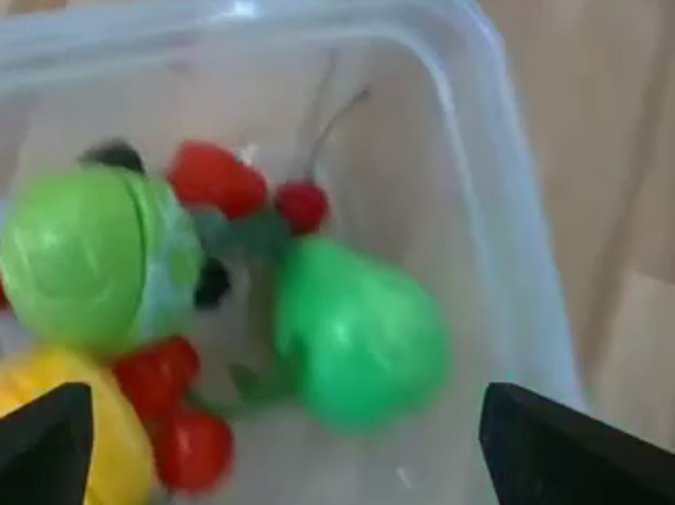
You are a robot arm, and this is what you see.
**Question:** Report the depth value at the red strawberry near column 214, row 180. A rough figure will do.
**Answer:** About 8 inches.

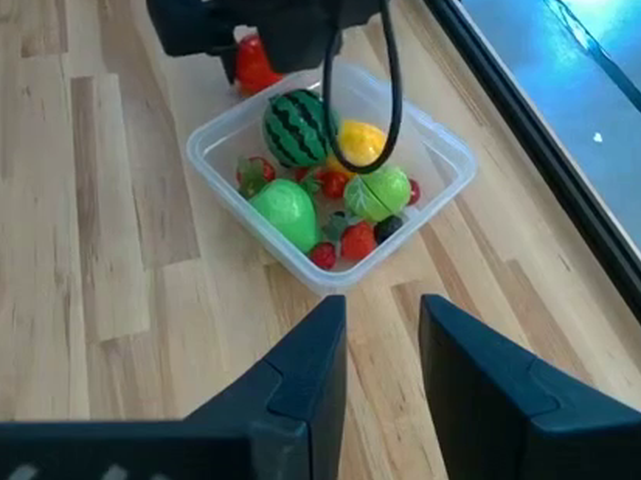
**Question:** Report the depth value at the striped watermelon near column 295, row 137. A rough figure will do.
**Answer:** About 15 inches.

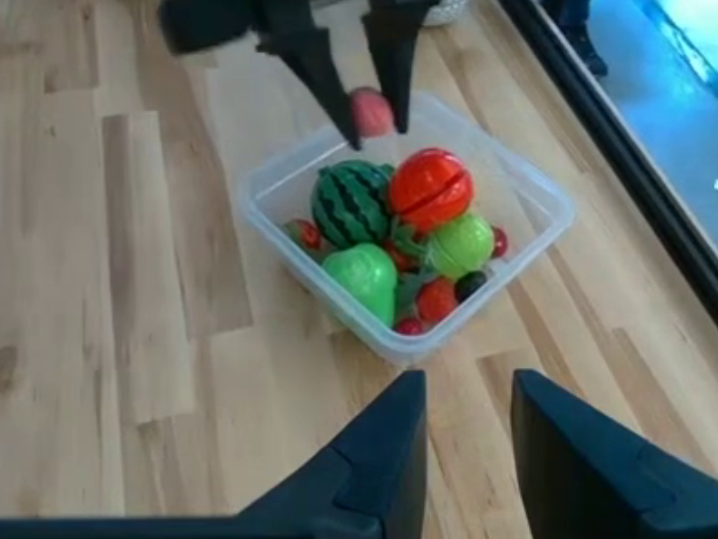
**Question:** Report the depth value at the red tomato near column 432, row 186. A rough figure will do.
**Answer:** About 15 inches.

